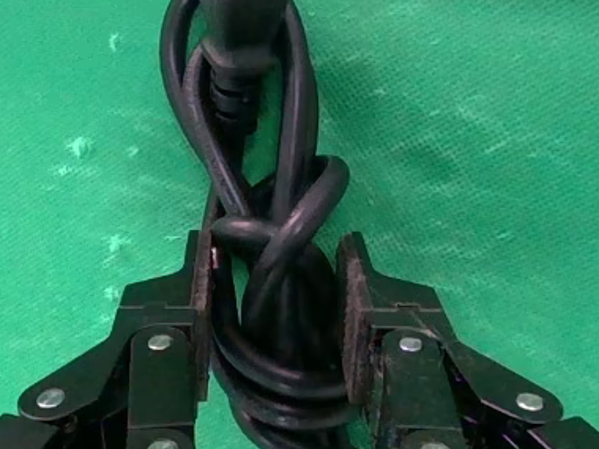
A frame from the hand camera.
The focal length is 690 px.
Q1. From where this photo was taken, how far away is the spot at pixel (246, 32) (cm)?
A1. 14.5 cm.

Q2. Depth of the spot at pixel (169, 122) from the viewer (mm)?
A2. Depth: 178 mm.

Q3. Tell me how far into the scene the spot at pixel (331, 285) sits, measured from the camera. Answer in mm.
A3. Maybe 162 mm.

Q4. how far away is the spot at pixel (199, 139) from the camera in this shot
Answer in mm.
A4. 158 mm or so.

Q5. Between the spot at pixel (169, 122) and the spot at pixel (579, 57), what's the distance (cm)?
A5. It's about 10.0 cm.

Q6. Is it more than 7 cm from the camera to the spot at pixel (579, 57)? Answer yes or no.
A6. yes

